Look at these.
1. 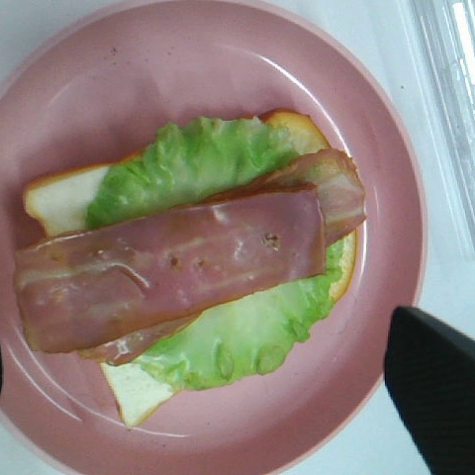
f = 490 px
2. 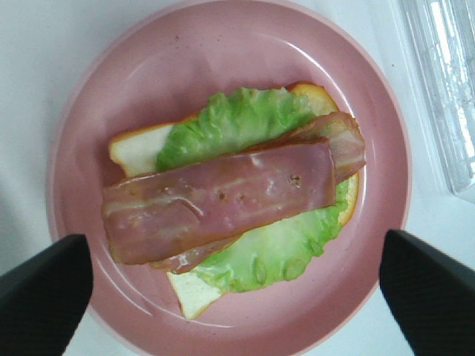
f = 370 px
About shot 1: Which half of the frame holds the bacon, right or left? Left.
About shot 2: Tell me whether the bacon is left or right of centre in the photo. Left.
